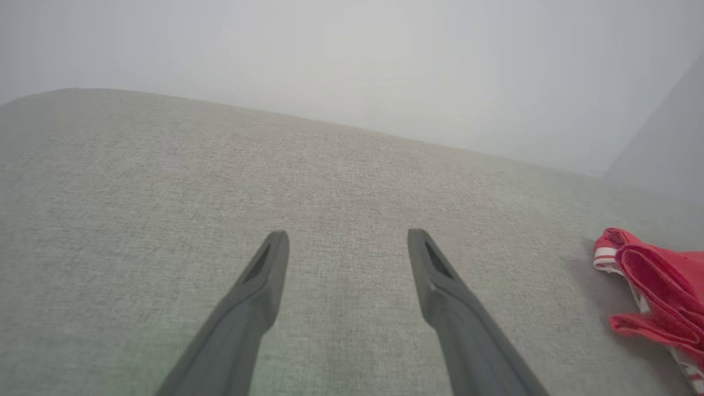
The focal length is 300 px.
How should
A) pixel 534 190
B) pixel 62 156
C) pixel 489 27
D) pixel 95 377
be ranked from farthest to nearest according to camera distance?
pixel 489 27
pixel 534 190
pixel 62 156
pixel 95 377

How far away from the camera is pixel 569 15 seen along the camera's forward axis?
0.476 metres

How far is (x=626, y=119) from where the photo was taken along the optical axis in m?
0.604

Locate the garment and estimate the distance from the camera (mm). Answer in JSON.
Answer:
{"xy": [679, 295], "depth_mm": 183}

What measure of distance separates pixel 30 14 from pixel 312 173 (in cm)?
56.0

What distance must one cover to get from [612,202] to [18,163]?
1.956 feet

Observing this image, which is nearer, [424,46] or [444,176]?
[444,176]

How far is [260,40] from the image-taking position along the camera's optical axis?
47.5 cm

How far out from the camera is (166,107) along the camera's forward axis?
33.7 cm

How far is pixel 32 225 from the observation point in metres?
0.177

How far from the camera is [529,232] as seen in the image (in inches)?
10.39

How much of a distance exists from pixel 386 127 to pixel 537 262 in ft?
1.319

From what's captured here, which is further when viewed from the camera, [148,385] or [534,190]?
[534,190]

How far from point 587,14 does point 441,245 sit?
1.767ft

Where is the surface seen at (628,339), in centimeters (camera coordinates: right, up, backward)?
(18.7, -9.7, -19.7)

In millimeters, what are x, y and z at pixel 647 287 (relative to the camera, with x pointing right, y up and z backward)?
(198, -61, -194)

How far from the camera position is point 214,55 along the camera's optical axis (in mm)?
484

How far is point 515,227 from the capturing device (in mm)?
265
